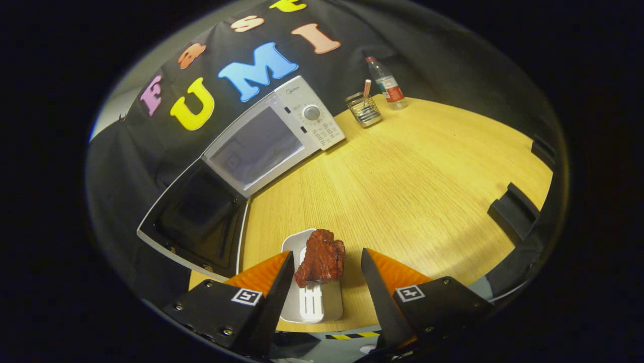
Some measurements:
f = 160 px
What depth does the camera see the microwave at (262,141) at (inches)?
around 16.9 inches

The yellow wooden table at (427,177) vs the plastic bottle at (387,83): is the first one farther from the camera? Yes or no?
no

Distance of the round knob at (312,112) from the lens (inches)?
around 13.9 inches

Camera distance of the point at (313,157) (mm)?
around 492 millimetres

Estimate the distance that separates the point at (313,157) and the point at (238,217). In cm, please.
around 30.0 centimetres

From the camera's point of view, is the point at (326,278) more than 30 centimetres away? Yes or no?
no

